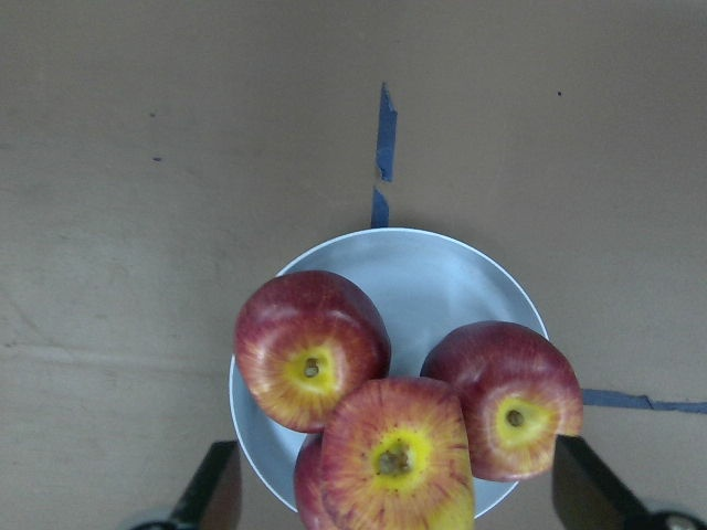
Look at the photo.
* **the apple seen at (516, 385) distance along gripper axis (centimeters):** 7.4
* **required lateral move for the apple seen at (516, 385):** right
